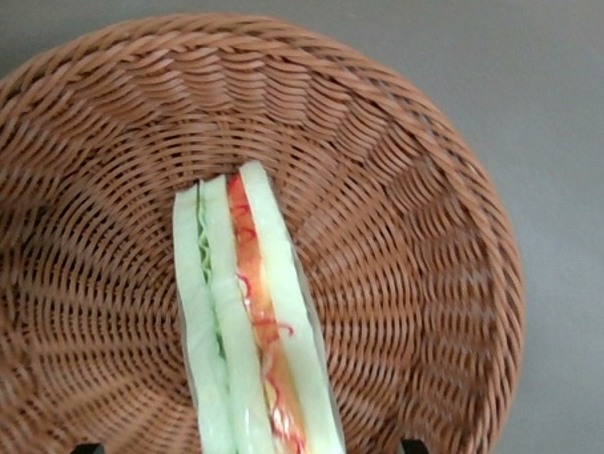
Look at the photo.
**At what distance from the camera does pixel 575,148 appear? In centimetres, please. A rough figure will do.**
30 centimetres.

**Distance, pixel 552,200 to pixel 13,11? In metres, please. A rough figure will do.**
0.31 metres.

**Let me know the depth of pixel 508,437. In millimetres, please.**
319 millimetres.

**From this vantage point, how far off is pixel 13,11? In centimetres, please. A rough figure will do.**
27 centimetres.

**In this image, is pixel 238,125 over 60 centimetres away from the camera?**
Nope.

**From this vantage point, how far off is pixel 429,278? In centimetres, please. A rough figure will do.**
28 centimetres.

